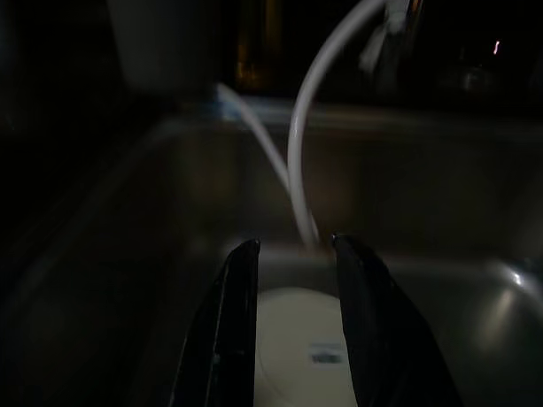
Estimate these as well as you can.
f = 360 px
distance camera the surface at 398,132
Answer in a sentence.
The surface at 398,132 has a depth from the camera of 35.3 cm.
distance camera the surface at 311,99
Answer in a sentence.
The surface at 311,99 has a depth from the camera of 26.5 cm.
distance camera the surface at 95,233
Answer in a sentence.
The surface at 95,233 has a depth from the camera of 24.8 cm.
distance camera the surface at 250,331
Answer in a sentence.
The surface at 250,331 has a depth from the camera of 7.1 cm.
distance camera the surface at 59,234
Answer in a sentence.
The surface at 59,234 has a depth from the camera of 21.6 cm.
